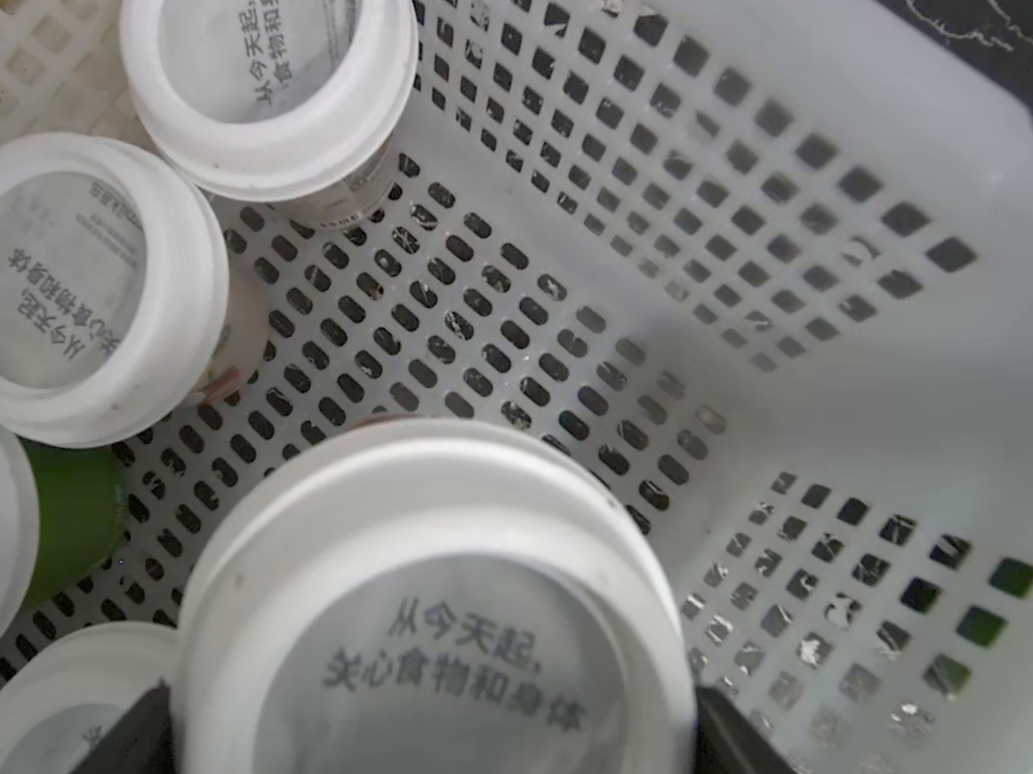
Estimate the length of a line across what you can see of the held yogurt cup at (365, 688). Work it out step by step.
Physical span: about 6.7 cm
Opposite edges: (174, 688), (695, 688)
Apparent span = 695 - 174 = 521 px
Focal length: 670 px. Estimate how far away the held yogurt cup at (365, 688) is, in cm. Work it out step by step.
Depth = focal length * physical span / apparent span = 670 * 6.7 / 521 = 8.6 cm
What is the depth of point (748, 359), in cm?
19.9
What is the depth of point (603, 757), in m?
0.088
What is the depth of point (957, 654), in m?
0.122
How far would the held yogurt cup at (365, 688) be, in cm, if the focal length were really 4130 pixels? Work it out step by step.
Depth = focal length * physical span / apparent span = 4130 * 6.7 / 521 = 53.1 cm
